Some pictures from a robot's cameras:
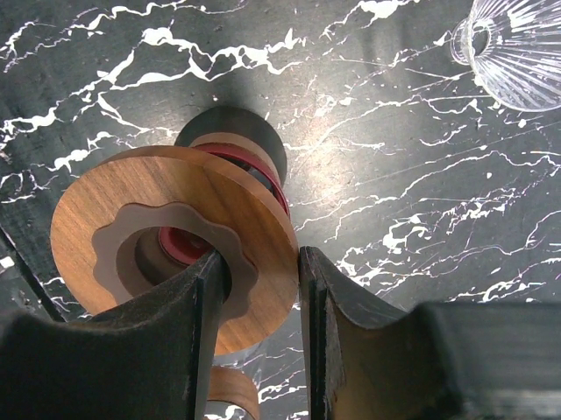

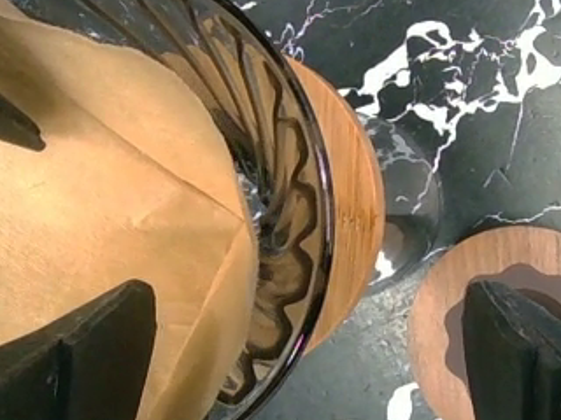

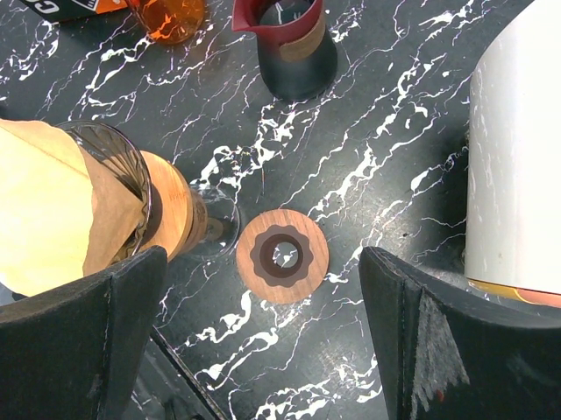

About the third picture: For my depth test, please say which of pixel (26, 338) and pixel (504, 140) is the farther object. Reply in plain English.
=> Pixel (504, 140) lies farther out.
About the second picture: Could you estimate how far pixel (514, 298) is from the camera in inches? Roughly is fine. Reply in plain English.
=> 5 inches, roughly.
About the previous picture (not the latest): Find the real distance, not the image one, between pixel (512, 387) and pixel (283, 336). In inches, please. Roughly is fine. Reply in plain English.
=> Estimated: 2 inches.
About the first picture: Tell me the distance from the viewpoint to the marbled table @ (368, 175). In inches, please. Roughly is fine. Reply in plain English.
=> Roughly 12 inches.
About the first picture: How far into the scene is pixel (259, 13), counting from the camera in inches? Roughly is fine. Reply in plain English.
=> Around 10 inches.
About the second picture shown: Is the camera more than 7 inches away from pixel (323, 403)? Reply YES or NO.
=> YES
